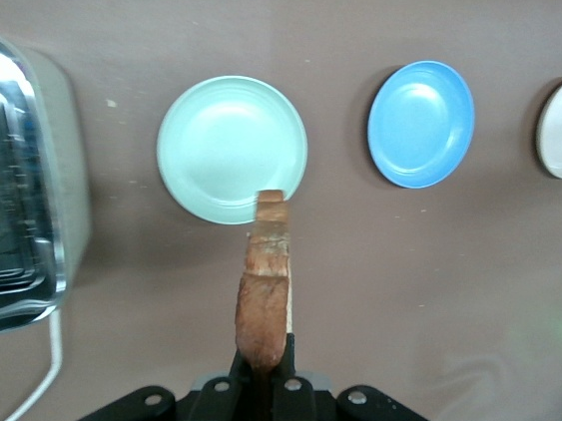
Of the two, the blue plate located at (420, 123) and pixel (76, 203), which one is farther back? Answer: the blue plate located at (420, 123)
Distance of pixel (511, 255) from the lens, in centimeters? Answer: around 77.7cm
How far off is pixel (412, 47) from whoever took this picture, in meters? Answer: around 0.587m
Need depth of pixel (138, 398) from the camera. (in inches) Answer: around 4.3in
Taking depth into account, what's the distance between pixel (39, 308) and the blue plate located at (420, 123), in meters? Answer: around 0.566m
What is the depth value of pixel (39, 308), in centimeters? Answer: around 34.4cm
